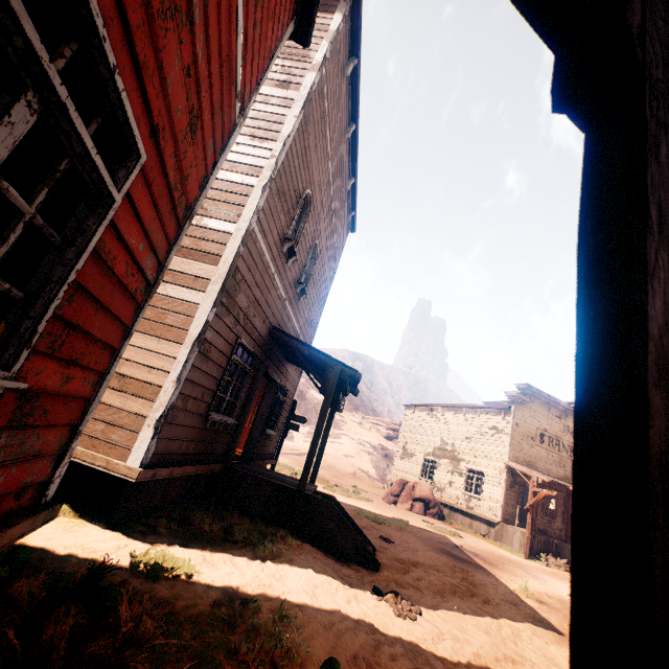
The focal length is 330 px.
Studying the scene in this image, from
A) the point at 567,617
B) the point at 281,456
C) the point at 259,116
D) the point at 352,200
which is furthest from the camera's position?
the point at 281,456

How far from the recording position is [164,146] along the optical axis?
234 centimetres

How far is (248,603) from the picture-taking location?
11.0 feet

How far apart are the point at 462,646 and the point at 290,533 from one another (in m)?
3.12

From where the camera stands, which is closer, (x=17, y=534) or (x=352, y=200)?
(x=17, y=534)

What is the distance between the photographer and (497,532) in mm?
17719

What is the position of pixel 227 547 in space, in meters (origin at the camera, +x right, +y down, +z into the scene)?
(-1.53, 3.04, 4.78)

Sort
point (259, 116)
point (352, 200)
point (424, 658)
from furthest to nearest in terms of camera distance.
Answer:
point (352, 200) → point (259, 116) → point (424, 658)

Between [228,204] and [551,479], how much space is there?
19.4 meters

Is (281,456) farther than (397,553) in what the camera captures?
Yes

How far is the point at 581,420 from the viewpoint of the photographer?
0.63 m

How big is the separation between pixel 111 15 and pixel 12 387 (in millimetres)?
1738

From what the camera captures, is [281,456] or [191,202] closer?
[191,202]

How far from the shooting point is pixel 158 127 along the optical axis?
2156mm

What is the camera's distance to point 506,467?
18.7 metres

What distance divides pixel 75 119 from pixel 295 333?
29.4 ft

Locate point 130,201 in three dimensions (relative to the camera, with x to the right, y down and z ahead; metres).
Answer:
(-1.34, -0.87, 2.19)

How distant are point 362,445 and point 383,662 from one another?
125ft

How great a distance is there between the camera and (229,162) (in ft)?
19.4

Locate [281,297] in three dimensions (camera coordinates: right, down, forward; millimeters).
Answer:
(-1280, -900, 8109)

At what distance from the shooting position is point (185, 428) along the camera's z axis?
5211 mm

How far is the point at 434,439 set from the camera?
24.2 meters

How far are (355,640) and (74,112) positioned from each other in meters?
4.71
